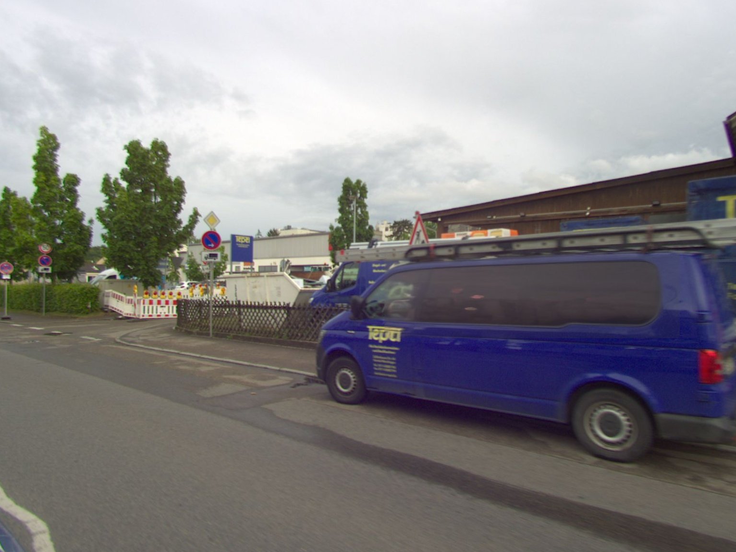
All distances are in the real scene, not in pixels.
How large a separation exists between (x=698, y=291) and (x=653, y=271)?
37 centimetres

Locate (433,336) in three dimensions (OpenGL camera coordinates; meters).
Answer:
(0.77, -0.68, -5.61)

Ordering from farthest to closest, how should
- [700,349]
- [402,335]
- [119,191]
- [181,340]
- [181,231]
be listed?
1. [181,231]
2. [119,191]
3. [181,340]
4. [402,335]
5. [700,349]

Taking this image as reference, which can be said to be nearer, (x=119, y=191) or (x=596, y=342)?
(x=596, y=342)

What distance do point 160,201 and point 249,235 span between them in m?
9.70

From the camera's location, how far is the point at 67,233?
27.3 metres

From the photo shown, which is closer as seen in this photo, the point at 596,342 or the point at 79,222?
the point at 596,342

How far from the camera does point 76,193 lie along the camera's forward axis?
28913 millimetres

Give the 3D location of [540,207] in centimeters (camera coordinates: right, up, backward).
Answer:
(806, 310, -2248)

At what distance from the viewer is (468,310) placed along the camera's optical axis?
17.7 feet

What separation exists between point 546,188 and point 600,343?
19.2 m

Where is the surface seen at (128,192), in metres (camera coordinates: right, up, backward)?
(-12.92, 4.37, -25.62)

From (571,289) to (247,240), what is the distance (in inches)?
602

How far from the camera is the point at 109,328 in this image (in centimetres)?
1967

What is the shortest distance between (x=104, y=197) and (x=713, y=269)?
87.7ft

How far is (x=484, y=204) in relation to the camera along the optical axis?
24115mm

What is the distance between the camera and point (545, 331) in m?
4.82

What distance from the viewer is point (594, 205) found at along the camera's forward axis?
2107 centimetres

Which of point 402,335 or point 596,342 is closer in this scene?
point 596,342

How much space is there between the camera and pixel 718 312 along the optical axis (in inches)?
157

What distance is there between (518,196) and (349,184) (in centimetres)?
1767

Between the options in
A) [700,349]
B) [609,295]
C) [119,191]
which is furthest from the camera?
[119,191]

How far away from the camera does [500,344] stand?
200 inches
